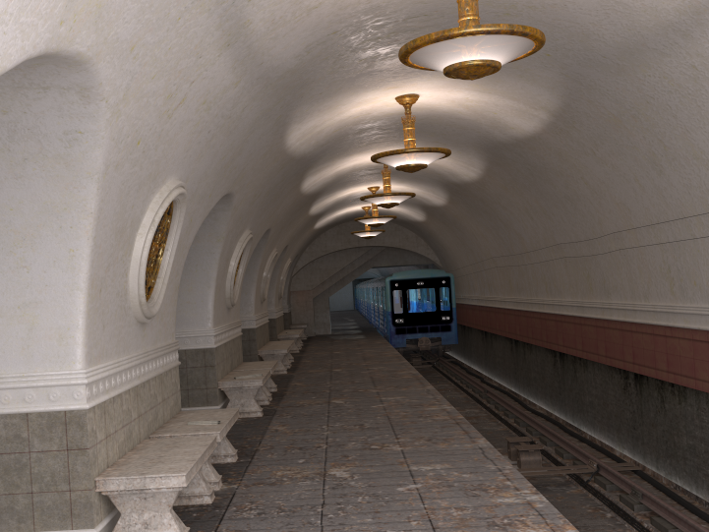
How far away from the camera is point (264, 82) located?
759 cm

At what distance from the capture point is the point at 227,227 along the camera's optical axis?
36.7ft

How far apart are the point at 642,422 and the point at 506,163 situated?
443 centimetres

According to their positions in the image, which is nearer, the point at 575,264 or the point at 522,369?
the point at 575,264

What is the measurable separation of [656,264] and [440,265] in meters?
19.6

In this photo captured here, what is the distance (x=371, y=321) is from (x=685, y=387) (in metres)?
31.2

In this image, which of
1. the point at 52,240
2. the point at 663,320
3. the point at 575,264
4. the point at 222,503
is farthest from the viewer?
the point at 575,264

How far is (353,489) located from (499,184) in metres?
9.29

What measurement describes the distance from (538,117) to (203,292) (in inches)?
190

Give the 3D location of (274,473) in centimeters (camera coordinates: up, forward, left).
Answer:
(-190, 791, 73)

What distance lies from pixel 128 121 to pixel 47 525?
2.66 metres

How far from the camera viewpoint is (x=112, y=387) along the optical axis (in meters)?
6.24

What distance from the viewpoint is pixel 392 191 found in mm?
21574

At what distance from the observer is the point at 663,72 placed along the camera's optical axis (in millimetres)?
7710

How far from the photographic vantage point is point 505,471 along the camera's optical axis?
7.51 meters

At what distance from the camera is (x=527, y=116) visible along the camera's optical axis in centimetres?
1099

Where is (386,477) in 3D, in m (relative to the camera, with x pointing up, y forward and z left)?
(-1.83, 7.51, -0.28)

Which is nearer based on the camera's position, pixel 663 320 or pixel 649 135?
pixel 649 135

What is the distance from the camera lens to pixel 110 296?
6.19 meters

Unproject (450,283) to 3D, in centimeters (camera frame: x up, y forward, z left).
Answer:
(-56, 2753, -301)

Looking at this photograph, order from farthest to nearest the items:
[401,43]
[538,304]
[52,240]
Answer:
[538,304], [401,43], [52,240]

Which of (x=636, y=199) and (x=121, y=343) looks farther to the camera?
(x=636, y=199)

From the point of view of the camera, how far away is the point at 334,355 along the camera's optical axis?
71.7ft
